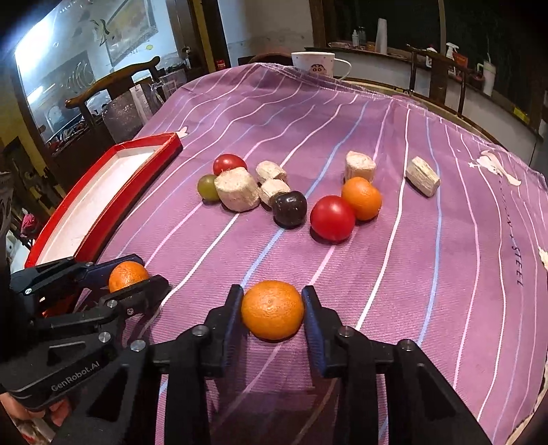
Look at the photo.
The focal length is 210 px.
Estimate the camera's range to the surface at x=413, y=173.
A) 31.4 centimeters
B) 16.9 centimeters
B
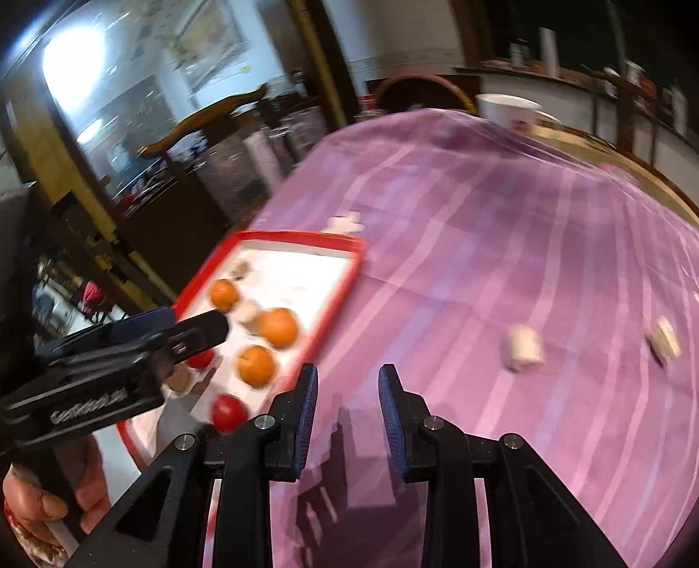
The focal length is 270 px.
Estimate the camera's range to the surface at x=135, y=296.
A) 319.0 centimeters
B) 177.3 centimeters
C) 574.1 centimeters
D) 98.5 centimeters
D
